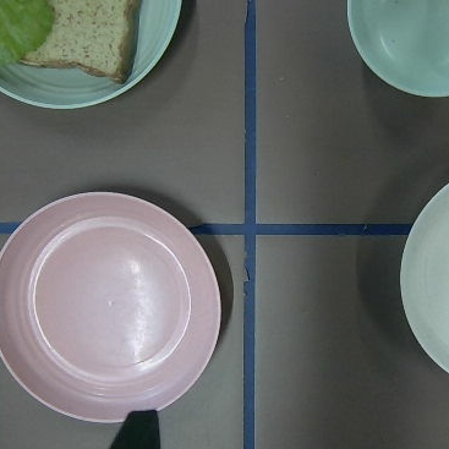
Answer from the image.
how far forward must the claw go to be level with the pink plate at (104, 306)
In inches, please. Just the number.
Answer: 13.7
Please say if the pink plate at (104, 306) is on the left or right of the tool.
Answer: left
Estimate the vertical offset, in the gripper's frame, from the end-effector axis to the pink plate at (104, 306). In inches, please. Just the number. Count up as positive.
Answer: -2.5
